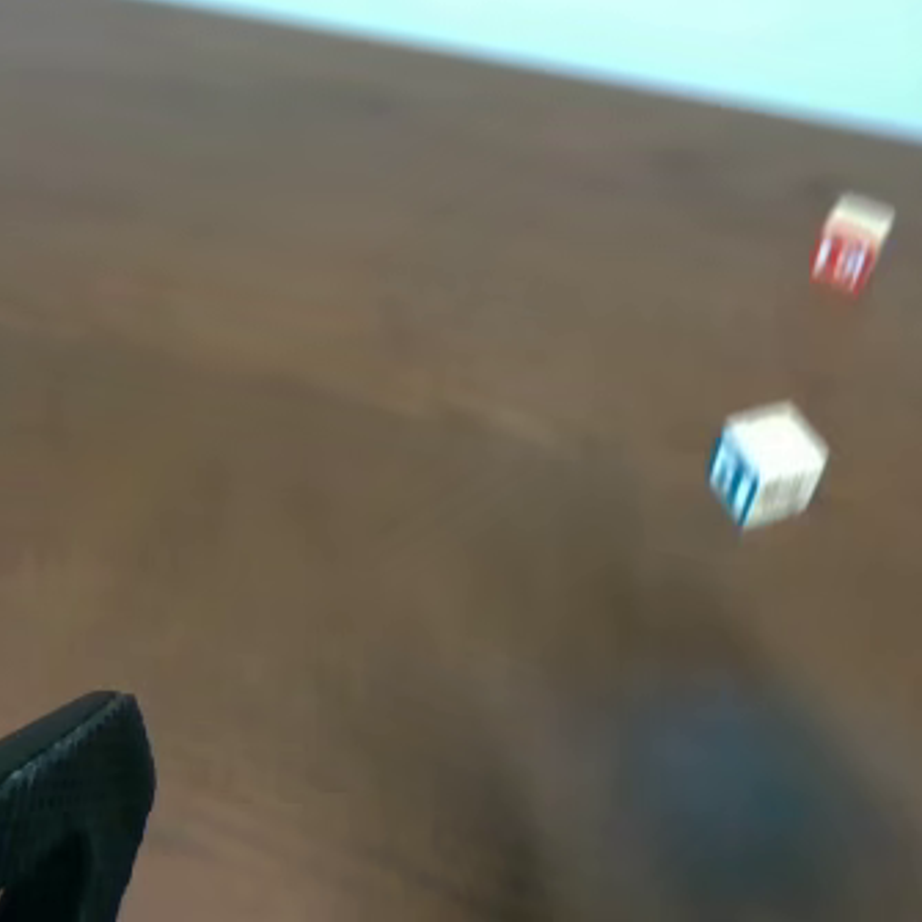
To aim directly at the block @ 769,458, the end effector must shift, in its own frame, down.
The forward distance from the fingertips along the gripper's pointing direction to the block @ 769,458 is 22 cm.
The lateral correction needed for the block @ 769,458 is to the right.
